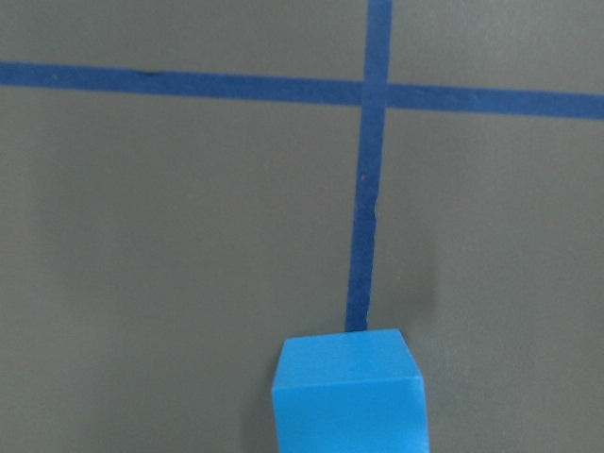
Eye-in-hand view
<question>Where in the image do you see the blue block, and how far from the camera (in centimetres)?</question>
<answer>(348, 391), 12.9cm</answer>
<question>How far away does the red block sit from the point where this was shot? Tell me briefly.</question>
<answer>I can't spot any red block.</answer>
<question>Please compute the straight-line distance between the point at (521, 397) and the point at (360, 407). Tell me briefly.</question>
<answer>I'd say 9.7cm.</answer>
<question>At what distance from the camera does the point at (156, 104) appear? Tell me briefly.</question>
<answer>Somewhere near 18.2cm.</answer>
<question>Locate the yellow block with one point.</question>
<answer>I can't spot any yellow block.</answer>
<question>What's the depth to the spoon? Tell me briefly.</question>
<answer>I can't answer that: there isn't a spoon in the photo.</answer>
